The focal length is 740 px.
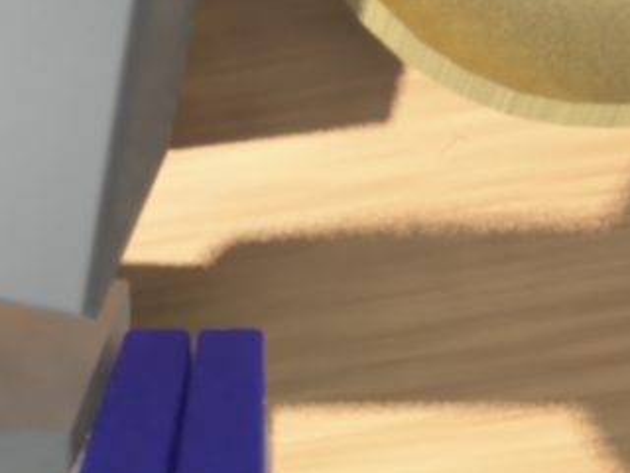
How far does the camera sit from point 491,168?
11.3 cm

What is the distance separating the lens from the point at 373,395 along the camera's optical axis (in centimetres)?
12.8

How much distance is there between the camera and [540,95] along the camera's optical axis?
91 mm

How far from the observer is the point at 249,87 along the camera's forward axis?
0.106 metres

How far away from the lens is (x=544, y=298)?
122 millimetres

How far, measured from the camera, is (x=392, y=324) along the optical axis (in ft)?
0.402

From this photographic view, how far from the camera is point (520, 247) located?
11.9 centimetres

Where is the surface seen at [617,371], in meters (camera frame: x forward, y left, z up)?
(0.129, -0.050, -0.022)

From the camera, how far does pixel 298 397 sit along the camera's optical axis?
127 mm

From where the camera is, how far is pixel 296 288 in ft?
0.391

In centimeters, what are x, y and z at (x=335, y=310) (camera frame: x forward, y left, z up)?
(12.1, -0.3, -1.2)

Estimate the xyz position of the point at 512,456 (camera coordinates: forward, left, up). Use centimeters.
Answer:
(13.5, -3.4, -3.8)
